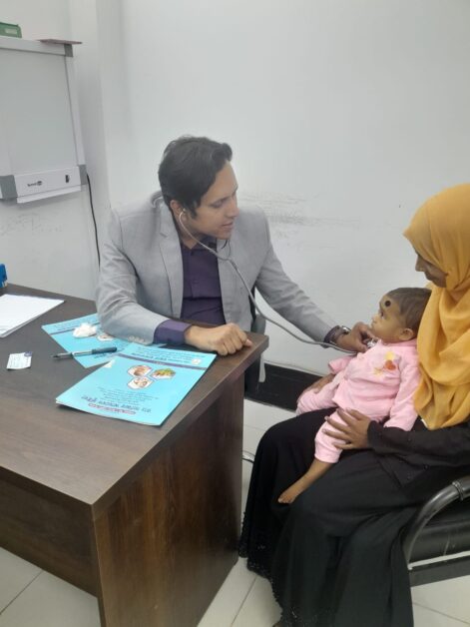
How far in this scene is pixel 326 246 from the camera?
7.09 feet

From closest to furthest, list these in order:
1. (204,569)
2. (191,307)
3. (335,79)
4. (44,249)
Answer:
(204,569) < (191,307) < (335,79) < (44,249)

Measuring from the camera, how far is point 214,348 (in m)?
1.13

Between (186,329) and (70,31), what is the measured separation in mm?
1977

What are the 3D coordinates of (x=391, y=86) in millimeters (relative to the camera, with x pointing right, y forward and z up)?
(624, 1799, 904)

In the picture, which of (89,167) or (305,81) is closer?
(305,81)

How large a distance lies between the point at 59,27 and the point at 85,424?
2.20 meters

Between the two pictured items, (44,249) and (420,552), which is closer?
(420,552)

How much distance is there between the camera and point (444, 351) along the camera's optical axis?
1.04 meters

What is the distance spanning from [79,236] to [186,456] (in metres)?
1.87

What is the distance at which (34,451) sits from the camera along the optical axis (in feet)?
2.58

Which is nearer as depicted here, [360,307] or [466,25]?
[466,25]

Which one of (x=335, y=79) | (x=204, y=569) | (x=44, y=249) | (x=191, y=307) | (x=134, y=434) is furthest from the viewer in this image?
(x=44, y=249)

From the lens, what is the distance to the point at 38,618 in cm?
132

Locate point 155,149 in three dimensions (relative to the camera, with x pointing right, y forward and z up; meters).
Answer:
(-0.43, 2.42, 0.88)

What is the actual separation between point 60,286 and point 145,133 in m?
0.96

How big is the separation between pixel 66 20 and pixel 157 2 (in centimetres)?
49

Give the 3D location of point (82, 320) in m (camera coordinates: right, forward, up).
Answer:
(-0.45, 1.32, -0.02)

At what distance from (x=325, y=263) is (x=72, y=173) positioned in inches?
54.7

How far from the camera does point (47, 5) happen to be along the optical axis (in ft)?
7.02

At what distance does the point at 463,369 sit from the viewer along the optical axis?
39.2 inches

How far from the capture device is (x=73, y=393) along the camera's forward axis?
94cm

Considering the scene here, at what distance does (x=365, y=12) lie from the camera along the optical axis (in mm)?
1759
